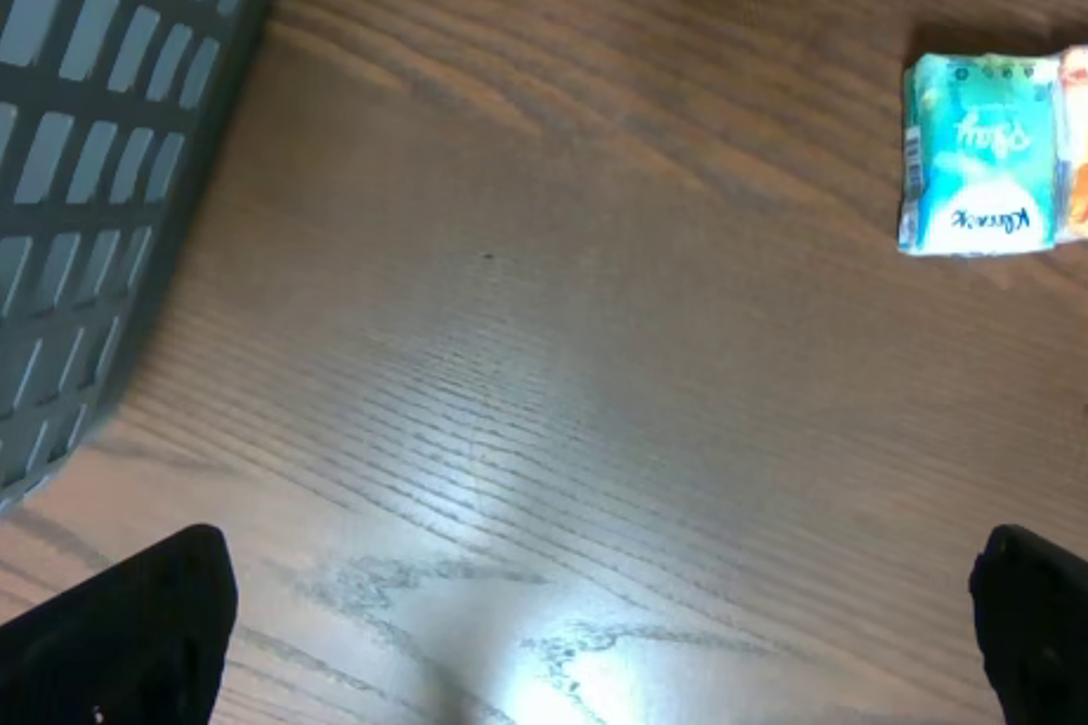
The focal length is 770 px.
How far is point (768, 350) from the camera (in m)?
0.325
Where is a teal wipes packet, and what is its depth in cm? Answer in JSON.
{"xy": [980, 100], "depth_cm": 28.2}
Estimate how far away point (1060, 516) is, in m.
0.327
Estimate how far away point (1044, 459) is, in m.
0.325
